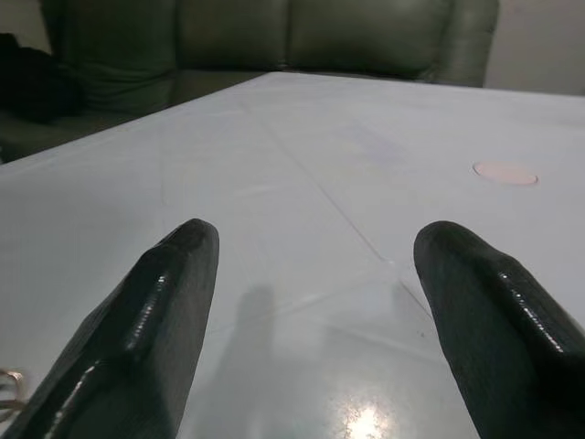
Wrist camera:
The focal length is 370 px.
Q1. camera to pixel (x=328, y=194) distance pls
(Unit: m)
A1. roughly 0.28 metres

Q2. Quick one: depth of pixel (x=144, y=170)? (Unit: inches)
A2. roughly 12 inches

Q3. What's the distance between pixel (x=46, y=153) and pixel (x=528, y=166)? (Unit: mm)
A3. roughly 438 millimetres

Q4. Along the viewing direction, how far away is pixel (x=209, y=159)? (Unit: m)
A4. roughly 0.33 metres

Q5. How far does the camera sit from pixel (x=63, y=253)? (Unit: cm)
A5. roughly 20 centimetres

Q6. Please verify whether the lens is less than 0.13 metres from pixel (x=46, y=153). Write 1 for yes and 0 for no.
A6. 0

